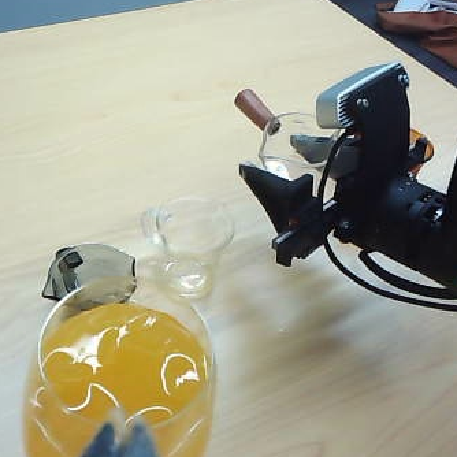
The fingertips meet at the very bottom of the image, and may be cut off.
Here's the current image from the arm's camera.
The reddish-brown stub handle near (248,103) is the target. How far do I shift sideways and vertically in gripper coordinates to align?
6.2 cm to the right; 10.0 cm down
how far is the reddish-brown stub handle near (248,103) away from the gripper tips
About 44.6 cm
